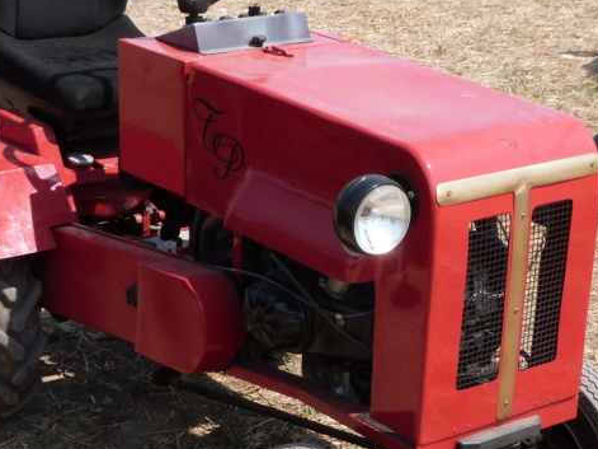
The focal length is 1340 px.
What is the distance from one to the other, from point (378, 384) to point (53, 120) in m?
1.86

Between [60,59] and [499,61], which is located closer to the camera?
[60,59]

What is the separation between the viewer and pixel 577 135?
126 inches

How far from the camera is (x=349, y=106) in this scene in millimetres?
3314

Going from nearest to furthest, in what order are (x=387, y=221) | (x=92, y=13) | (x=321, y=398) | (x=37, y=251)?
(x=387, y=221)
(x=321, y=398)
(x=37, y=251)
(x=92, y=13)

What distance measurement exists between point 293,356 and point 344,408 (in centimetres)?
147

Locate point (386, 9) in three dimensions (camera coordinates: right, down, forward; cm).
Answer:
(67, -165, 1030)

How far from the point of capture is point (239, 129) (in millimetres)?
3518

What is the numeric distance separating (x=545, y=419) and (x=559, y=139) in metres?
0.72

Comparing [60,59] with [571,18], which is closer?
[60,59]

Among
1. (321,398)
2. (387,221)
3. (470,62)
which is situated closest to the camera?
(387,221)

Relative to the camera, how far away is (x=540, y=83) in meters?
8.37

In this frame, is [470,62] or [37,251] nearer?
[37,251]

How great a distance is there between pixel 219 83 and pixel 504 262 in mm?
935

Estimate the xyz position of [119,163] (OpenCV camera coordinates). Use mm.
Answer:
(-536, -182, 4074)

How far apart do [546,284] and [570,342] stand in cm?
18

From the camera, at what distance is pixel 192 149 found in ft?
12.2

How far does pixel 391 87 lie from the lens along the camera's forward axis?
11.5 feet

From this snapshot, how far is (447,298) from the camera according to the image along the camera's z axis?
3.03 metres

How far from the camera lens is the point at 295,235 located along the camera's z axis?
3335mm

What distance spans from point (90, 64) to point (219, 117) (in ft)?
4.13

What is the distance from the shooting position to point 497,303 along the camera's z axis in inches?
125

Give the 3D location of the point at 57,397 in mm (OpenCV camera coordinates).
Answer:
(-835, 600, 4690)
